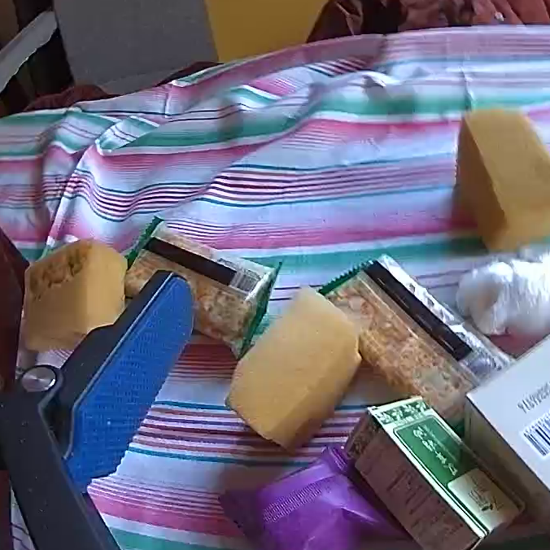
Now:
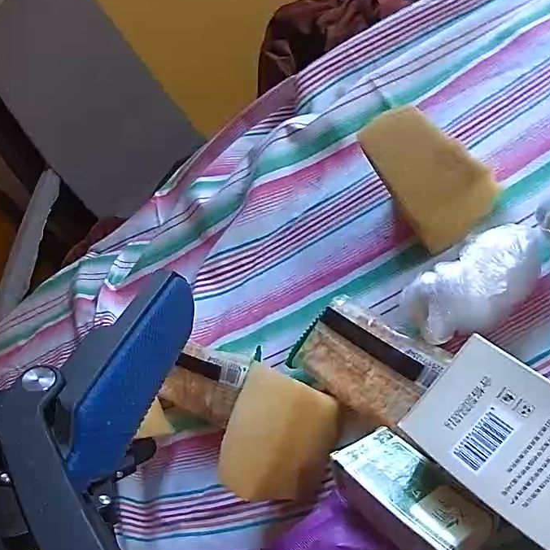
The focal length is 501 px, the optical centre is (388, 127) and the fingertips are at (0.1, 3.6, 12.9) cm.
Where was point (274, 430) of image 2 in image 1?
[315, 368]
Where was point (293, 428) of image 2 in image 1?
[330, 371]
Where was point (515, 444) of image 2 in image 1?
out of view
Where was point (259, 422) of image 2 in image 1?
[302, 354]
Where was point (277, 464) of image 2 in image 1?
[300, 404]
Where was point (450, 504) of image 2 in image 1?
[484, 488]
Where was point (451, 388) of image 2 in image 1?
[530, 373]
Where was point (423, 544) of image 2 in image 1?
[451, 523]
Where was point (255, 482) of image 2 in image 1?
[277, 417]
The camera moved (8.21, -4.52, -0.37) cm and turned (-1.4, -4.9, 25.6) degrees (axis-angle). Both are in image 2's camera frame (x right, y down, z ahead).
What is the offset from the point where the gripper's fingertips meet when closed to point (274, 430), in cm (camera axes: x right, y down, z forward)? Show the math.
Match in image 1: (315, 368)
Lens distortion: too large to triangulate
Depth by eye ≈ 19.7 cm
Right of the camera ≈ -5.3 cm
Down from the camera ≈ 14.1 cm
Offset = (right, down, depth) - fingertips = (-5.3, 14.1, 19.7) - (0.1, 3.6, 12.9) = (-5.4, 10.5, 6.8) cm
Between the fingers? no
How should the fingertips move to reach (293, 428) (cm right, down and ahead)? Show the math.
Match in image 1: (330, 371)
Lens distortion: too large to triangulate
Depth by eye ≈ 20.3 cm
Right of the camera ≈ -4.5 cm
Down from the camera ≈ 14.2 cm
Offset = (right, down, depth) - fingertips = (-4.5, 14.2, 20.3) - (0.1, 3.6, 12.9) = (-4.6, 10.6, 7.4) cm
Between the fingers? no
